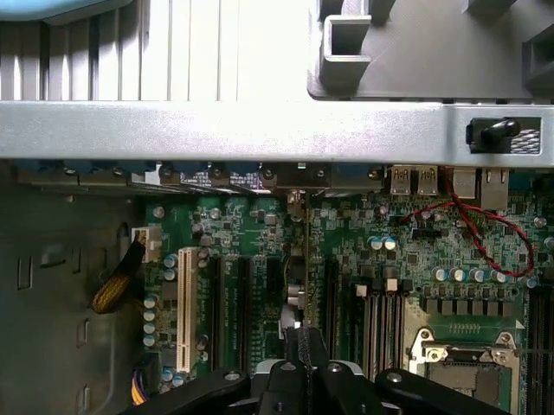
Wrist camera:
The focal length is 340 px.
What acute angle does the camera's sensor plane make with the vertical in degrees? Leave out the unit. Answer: 86
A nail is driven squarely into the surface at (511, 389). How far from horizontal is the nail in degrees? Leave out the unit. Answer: 85
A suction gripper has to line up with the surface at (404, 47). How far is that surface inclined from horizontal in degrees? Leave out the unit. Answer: 5
